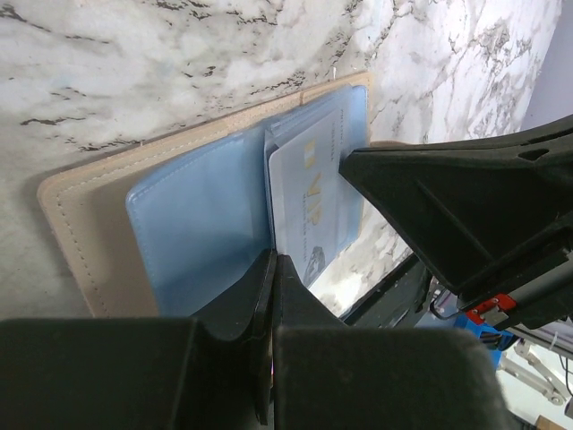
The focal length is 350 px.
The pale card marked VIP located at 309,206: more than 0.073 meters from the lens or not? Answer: Yes
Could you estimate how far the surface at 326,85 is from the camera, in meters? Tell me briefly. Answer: The surface at 326,85 sits about 0.160 meters away.
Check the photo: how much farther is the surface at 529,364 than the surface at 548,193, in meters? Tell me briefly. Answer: By about 1.130 meters.
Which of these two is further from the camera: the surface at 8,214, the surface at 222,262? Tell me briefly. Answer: Looks like the surface at 222,262.
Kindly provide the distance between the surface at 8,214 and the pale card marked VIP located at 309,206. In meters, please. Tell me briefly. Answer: Somewhere around 0.105 meters.
